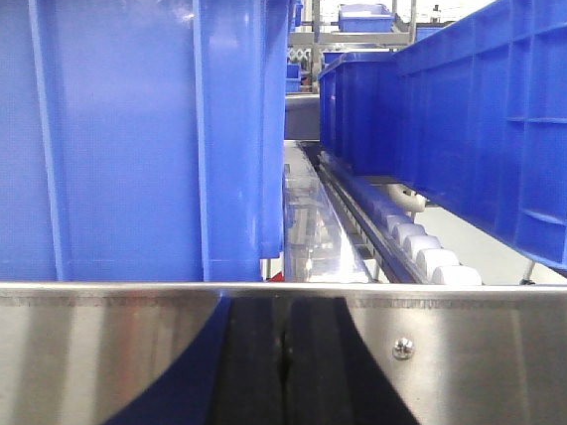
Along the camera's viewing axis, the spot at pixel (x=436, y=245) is 42 cm out.
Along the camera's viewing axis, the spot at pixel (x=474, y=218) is 39 cm out.
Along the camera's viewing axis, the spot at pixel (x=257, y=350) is 9 cm out.
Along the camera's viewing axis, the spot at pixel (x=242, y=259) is 25 cm out.
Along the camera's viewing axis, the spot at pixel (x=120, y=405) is 20 cm out.
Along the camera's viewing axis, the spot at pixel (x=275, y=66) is 24 cm out.
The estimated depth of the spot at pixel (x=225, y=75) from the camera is 22 cm.
